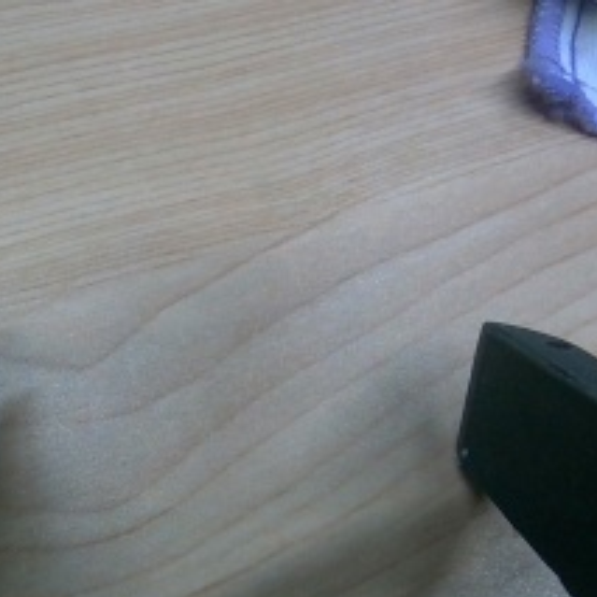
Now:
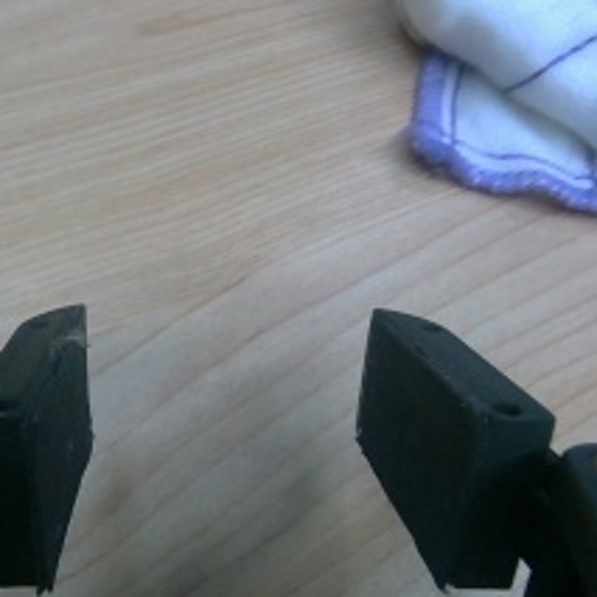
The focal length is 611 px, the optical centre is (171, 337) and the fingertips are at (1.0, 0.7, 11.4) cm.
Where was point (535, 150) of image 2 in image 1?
out of view
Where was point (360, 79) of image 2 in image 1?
[464, 13]
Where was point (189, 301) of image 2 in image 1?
[271, 235]
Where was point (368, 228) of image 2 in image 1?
[475, 170]
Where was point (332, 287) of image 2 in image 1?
[432, 231]
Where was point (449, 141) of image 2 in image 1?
[572, 80]
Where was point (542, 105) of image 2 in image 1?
out of view
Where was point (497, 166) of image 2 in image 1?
out of view
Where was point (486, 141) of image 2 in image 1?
out of view
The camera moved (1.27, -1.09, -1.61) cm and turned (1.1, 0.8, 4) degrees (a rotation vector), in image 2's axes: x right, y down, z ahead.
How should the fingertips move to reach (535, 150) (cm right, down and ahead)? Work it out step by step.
In image 1: out of view, so can't triangulate
Estimated depth: about 15.0 cm
Right of the camera = (x - centre x) * depth / focal length = (535 - 171) * 15.0 / 611 = 8.9 cm
Down from the camera = (y - centre y) * depth / focal length = (150 - 337) * 15.0 / 611 = -4.6 cm
Offset = (right, down, depth) - fingertips = (8.9, -4.6, 15.0) - (1.0, 0.7, 11.4) = (7.9, -5.3, 3.6) cm
Between the fingers? no
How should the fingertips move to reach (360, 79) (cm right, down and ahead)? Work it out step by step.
In image 1: (464, 13)
Lens distortion: small
Corrected for the turn = (464, 13) rotated by (-1.1, -0.8, -4) degrees = (428, 11)
Disparity in x = 428 - 360 = 68 px
Pixels from centre = 428 - 171 = 257 px
Depth = (focal length * move right - pixels from centre * move ahead) / disparity = (611 * 1.27 - 257 * (-1.61)) / 68 = (775.97 - (-413.77)) / 68 = 1189.74 / 68 = 17.5 cm
Right of the camera = (x - centre x) * depth / focal length = (360 - 171) * 17.5 / 611 = 5.4 cm
Down from the camera = (y - centre y) * depth / focal length = (79 - 337) * 17.5 / 611 = -7.4 cm
Offset = (right, down, depth) - fingertips = (5.4, -7.4, 17.5) - (1.0, 0.7, 11.4) = (4.4, -8.1, 6.1) cm
Between the fingers? no
